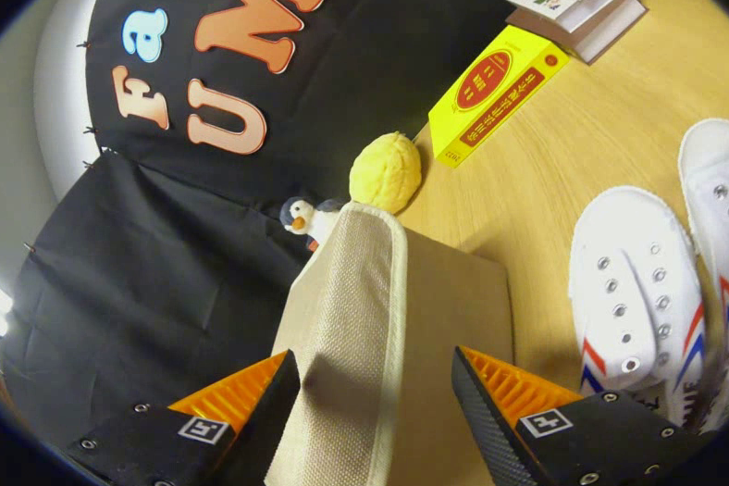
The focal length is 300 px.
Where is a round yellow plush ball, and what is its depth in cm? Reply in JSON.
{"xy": [384, 173], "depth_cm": 50.5}
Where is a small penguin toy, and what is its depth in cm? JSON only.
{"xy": [306, 219], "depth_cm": 74.1}
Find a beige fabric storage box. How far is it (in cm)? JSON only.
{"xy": [396, 298], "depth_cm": 17.6}
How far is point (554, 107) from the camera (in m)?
0.28
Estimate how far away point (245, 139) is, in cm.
90.7
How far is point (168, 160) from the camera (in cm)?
103.0
